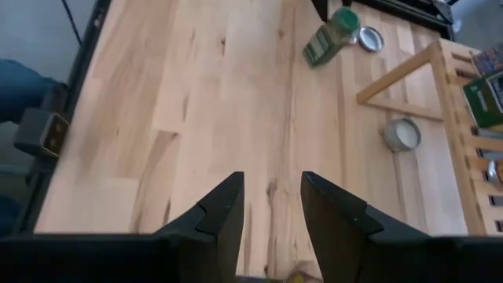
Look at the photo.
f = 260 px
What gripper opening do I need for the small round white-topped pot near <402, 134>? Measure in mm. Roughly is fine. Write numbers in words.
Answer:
Sixty-seven millimetres.
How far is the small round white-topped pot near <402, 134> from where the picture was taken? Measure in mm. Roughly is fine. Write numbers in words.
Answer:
Four hundred fifty-four millimetres.
